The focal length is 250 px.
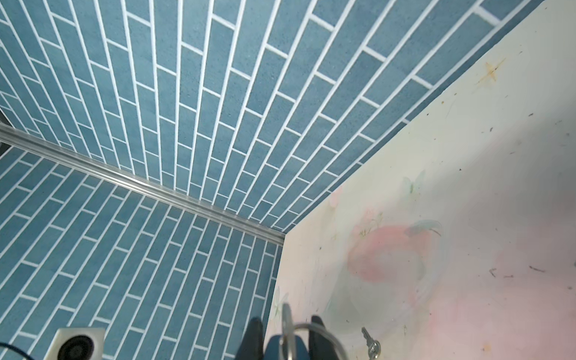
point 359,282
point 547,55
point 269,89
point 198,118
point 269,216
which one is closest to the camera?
point 547,55

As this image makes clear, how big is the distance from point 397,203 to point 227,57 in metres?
0.332

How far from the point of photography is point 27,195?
0.651 metres

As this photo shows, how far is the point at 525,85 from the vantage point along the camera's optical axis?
25.4 cm

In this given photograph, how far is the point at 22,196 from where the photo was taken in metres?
0.646

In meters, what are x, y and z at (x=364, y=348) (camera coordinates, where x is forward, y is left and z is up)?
(0.320, -0.097, -0.202)

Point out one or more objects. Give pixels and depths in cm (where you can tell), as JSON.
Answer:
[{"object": "wire ring", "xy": [314, 354]}, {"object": "key", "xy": [286, 320], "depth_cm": 8.3}]

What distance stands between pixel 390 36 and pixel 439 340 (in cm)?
32.8

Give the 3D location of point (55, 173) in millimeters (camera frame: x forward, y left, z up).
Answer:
(698, 658, 16)

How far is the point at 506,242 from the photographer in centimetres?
21.6

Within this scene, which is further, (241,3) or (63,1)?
(63,1)

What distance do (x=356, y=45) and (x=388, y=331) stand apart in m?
0.341

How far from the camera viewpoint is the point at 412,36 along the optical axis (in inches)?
12.88

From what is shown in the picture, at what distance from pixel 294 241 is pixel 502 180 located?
0.541 meters

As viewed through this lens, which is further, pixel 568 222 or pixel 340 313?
pixel 340 313

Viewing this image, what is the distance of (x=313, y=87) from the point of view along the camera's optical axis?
41.1 cm

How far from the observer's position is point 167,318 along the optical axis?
0.646m

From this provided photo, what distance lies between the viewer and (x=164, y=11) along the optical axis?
36.2cm
